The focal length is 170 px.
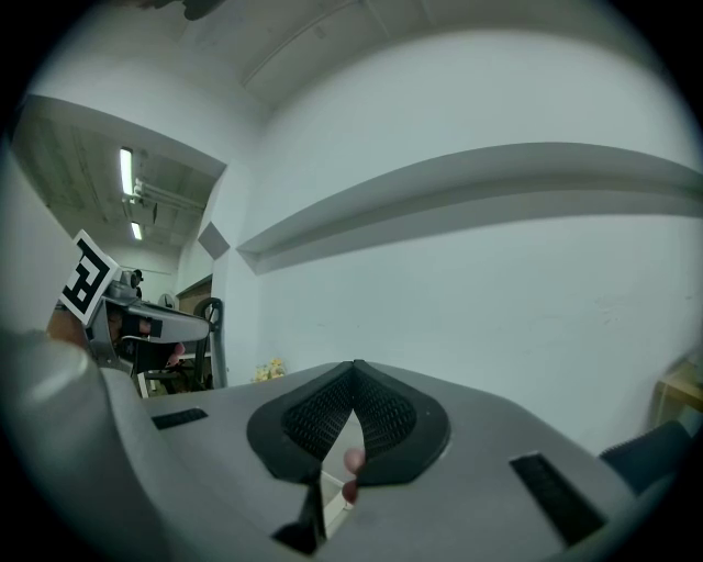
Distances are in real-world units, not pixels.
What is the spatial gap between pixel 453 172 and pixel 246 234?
3.210 feet

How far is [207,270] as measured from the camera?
132.9cm

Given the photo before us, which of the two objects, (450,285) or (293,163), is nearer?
(450,285)

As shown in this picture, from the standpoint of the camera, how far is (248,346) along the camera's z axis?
87.0cm

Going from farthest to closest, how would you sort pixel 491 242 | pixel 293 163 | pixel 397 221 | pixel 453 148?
pixel 293 163
pixel 397 221
pixel 491 242
pixel 453 148

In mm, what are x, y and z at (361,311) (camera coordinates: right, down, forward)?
(33, 109, 575)

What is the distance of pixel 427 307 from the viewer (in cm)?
46.4

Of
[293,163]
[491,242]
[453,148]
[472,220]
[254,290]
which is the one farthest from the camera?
[254,290]

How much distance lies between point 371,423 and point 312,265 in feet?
2.285

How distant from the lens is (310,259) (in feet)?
2.444

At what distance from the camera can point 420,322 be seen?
0.470 m

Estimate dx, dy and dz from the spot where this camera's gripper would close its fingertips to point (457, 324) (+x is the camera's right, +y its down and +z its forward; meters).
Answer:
(0.302, 0.071, 0.307)

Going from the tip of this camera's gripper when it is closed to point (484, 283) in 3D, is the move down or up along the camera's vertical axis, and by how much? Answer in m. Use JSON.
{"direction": "up", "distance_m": 0.043}

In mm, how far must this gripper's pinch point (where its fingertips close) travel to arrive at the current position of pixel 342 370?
10

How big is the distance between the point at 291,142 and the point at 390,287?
94.8 centimetres

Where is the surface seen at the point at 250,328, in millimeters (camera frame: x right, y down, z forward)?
(-621, 297, 903)

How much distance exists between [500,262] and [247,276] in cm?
120.4

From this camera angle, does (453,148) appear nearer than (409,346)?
Yes

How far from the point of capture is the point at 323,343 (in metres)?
0.643

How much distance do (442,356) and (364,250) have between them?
433 mm

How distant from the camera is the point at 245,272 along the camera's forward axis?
92.6 cm

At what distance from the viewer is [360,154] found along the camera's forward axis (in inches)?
18.26

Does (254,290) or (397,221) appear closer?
(397,221)

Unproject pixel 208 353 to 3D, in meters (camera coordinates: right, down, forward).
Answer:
(-1.202, 0.615, 1.056)

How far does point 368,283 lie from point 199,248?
2.474m

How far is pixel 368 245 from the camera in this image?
597 mm

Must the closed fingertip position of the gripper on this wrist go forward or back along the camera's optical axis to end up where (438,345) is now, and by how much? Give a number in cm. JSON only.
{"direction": "forward", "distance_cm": 32.4}
